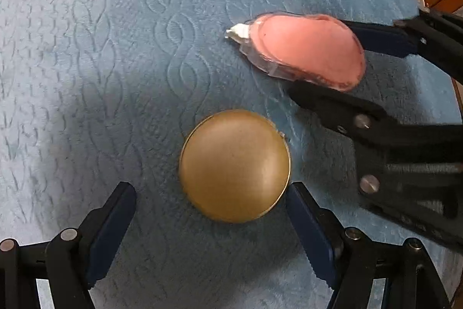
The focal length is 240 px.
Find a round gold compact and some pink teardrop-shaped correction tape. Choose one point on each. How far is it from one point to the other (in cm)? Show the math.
Round gold compact: at (234, 158), depth ≈ 10.5 cm
Pink teardrop-shaped correction tape: at (315, 49), depth ≈ 11.0 cm
Offset across the image ≈ 7.0 cm
Depth offset = 11.0 - 10.5 = 0.5 cm
Straight-line distance = √(offset across the image² + depth offset²) = √(7.0² + 0.5²) = 7.0 cm
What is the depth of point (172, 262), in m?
0.111
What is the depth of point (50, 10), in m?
0.127
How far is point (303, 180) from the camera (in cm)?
12.1
